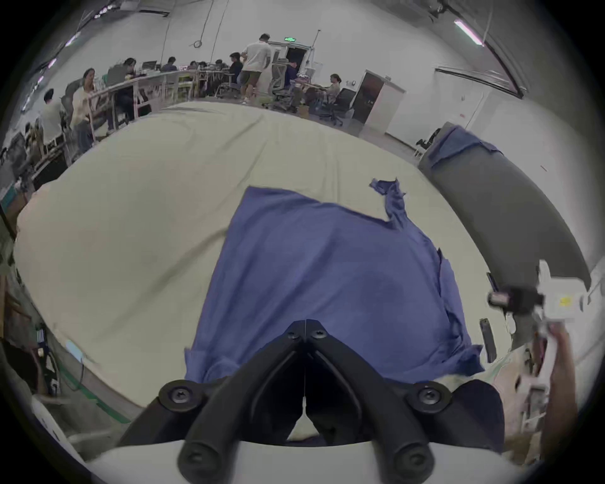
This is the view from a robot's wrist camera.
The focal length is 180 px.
Looking at this photo, what's the depth of the point at 181,317?
[a] 66 millimeters [b] 96 millimeters [c] 139 millimeters [d] 201 millimeters
Answer: d
which of the point at 375,236 and the point at 174,320 does the camera see from farther away
[a] the point at 174,320 [b] the point at 375,236
Answer: b
At what distance from the camera does the point at 354,162 appear?
[a] 1049 millimeters [b] 712 millimeters [c] 484 millimeters
Answer: b
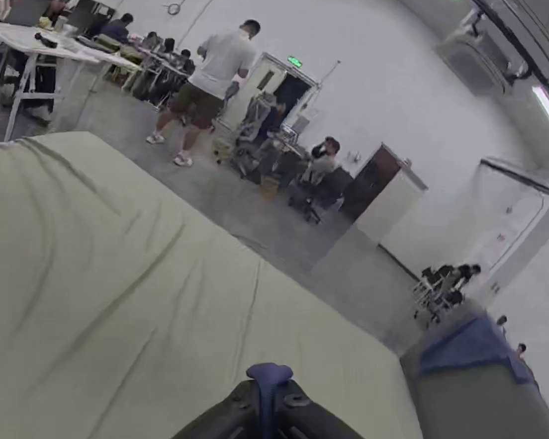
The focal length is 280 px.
Looking at this photo, what's the depth of the point at 267,251?
[a] 5699 millimeters [b] 2615 millimeters
Answer: b
which of the point at 35,293 and the point at 322,369 does the camera see from farther away
[a] the point at 322,369 [b] the point at 35,293
Answer: a
At what distance from the camera does the point at 157,195 appear?
[a] 2618 millimeters [b] 705 millimeters [c] 1092 millimeters [d] 1690 millimeters
Answer: c
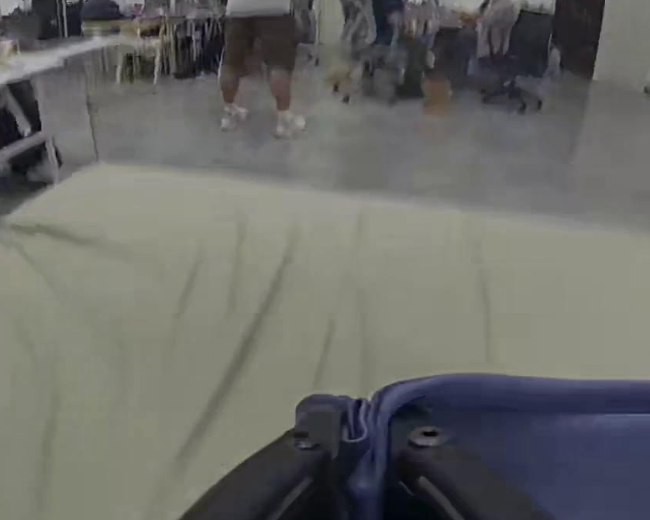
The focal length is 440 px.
Looking at this photo, what's the depth of the point at 317,138?
[a] 2796 millimeters [b] 1732 millimeters
Answer: a
which of the point at 566,59 and the point at 90,176 does the camera see from farther away
[a] the point at 90,176 [b] the point at 566,59
Answer: b
At what distance from the camera does the point at 521,246 appear?
[a] 821 millimeters [b] 1400 millimeters
Answer: a
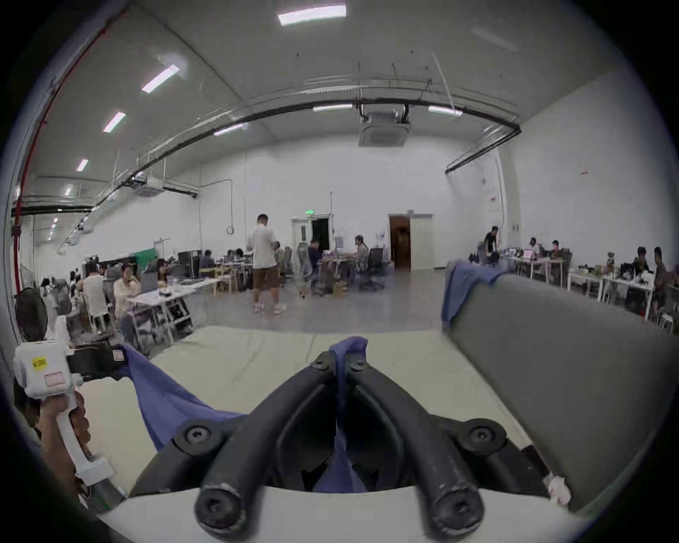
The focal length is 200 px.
Looking at this photo, what's the depth of the point at 408,304?
[a] 1787 millimeters [b] 457 millimeters [c] 3535 millimeters [d] 904 millimeters
Answer: c
which of the point at 242,181 and the point at 214,275 does the camera see from farther away
[a] the point at 242,181 [b] the point at 214,275
Answer: a
At what distance from the camera does the point at 485,160 appear?
[a] 10760 millimeters [b] 19959 millimeters [c] 5800 millimeters
Answer: c
